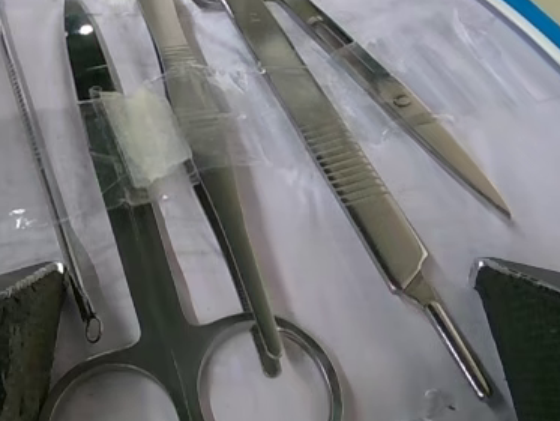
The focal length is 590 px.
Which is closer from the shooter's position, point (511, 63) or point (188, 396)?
point (188, 396)

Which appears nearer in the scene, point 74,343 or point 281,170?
point 74,343

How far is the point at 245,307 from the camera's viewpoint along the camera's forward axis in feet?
0.328

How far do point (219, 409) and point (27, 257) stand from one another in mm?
44

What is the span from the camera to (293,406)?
0.091 m

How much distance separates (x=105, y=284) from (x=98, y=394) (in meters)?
0.020

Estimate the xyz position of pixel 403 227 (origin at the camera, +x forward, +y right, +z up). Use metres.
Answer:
(0.112, 0.023, -0.003)

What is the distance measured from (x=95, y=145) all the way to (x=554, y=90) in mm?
103

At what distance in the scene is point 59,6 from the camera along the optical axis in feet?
0.496

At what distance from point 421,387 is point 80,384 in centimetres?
5.5

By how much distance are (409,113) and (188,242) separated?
0.058m

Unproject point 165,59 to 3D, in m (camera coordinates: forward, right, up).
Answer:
(0.138, -0.027, 0.035)

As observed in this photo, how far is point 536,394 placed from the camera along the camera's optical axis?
0.084m

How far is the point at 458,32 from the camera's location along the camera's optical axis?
15.5 cm

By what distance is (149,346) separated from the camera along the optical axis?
9.4cm

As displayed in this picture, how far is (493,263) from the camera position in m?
0.099

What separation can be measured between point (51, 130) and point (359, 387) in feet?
0.266

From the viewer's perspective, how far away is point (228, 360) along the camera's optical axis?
0.312 ft

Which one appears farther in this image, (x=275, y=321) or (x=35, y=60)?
(x=35, y=60)

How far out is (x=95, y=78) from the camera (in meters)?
0.132

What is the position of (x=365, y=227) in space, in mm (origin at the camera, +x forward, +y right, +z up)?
(112, 16, -3)
